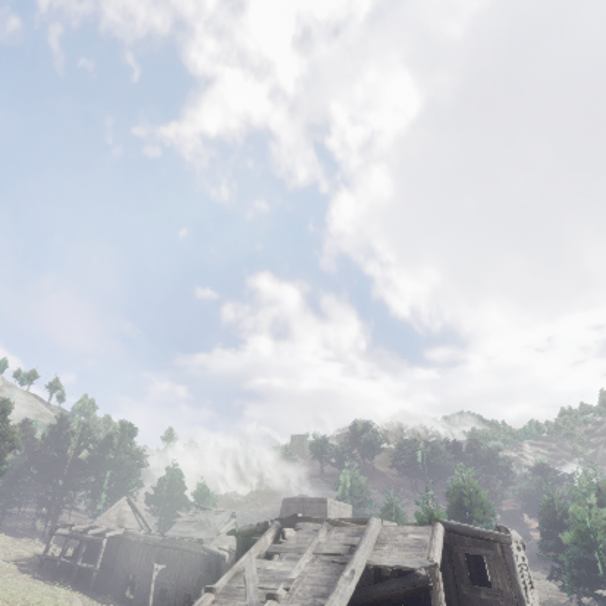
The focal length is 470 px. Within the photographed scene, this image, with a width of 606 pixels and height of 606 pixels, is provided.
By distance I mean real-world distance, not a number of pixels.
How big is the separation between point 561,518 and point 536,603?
104 feet

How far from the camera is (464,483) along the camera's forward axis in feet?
132

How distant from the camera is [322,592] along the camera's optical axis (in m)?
16.2

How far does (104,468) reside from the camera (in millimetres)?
62294

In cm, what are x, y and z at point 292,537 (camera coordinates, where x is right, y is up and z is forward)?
(-68, -982, 2025)

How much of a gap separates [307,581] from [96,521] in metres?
39.2

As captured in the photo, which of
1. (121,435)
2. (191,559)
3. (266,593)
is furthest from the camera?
(121,435)

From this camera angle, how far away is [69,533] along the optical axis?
43827 mm

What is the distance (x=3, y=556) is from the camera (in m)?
42.8

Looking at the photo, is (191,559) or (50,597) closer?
(50,597)

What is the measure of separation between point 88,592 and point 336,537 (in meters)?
33.3

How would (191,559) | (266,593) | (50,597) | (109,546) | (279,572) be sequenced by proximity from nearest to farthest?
1. (266,593)
2. (279,572)
3. (50,597)
4. (191,559)
5. (109,546)

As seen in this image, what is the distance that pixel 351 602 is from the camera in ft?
56.7

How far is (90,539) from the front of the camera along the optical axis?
42.7 meters

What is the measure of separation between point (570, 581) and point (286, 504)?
1985cm

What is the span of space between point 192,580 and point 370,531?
28616 mm

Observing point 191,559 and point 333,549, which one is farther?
point 191,559

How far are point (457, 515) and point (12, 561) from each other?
40.9m

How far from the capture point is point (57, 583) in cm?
4006

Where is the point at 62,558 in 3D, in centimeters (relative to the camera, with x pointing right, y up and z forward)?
(-2309, -2426, 4305)

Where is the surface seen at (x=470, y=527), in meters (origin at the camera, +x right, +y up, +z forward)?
(5.96, -8.40, 19.03)

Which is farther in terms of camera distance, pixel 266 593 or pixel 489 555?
pixel 489 555

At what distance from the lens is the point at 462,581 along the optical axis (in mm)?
18443
